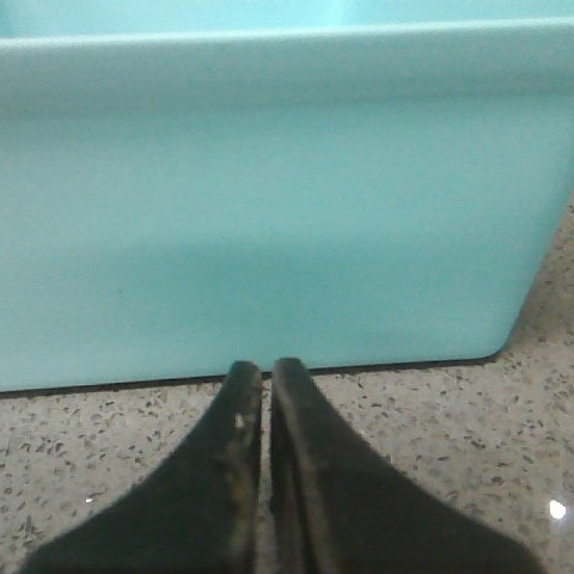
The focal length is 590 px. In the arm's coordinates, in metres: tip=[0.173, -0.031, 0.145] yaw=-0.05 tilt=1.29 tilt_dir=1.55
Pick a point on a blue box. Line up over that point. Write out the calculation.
Blue box: pixel (239, 203)
Going straight down, the gripper lands at: (267, 538)
Gap right in the picture ~ -0.004 m
Gap up in the picture ~ 0.044 m
Picture right, in the arm's axes = (cos(yaw), sin(yaw)) = (cos(-0.05), sin(-0.05)) = (0.999, -0.050)
Picture up, in the arm's axes = (-sin(yaw), cos(yaw)) = (0.050, 0.999)
Move = gap right * picture right + gap up * picture up = -0.004 * (0.999, -0.050) + 0.044 * (0.050, 0.999) = (-0.002, 0.044) m
Target = tip + move = (0.173, -0.031) + (-0.002, 0.044) = (0.171, 0.013) m
Length of the move = sqrt((-0.002)**2 + 0.044**2) = 0.044 m
Lined up already (within 0.02 m)? 0.044 >= 0.02, so no
